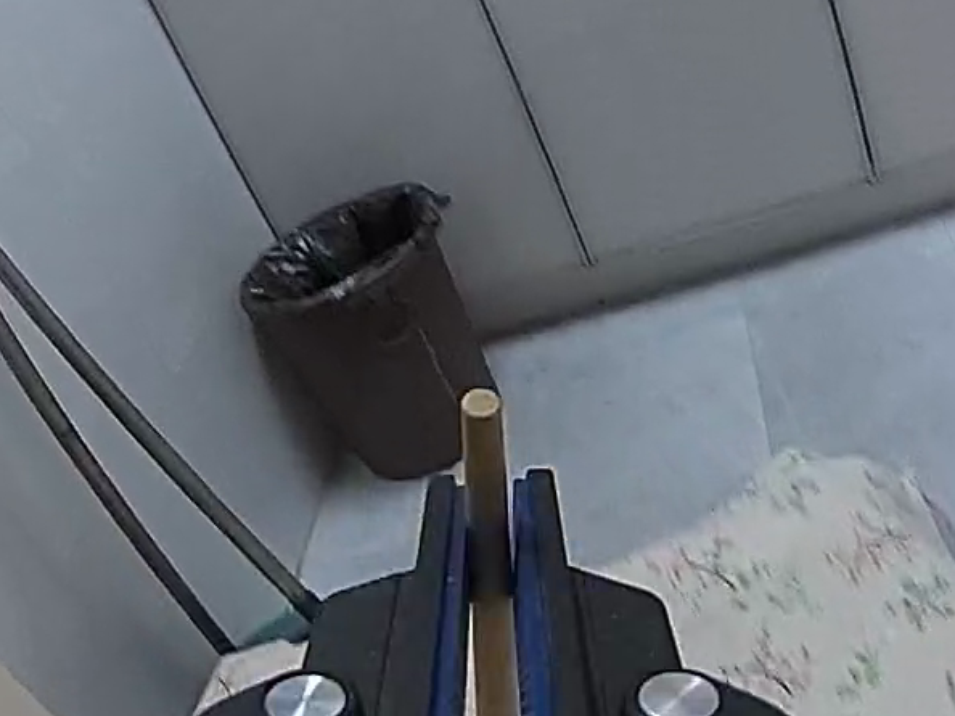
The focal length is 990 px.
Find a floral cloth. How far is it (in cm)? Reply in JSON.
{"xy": [830, 620], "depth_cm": 52.9}
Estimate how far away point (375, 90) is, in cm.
124.5
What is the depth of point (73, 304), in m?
0.923
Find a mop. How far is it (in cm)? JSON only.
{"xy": [53, 420], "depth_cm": 74.2}
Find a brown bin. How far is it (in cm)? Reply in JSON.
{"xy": [364, 345], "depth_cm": 114.0}
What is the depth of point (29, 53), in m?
0.946
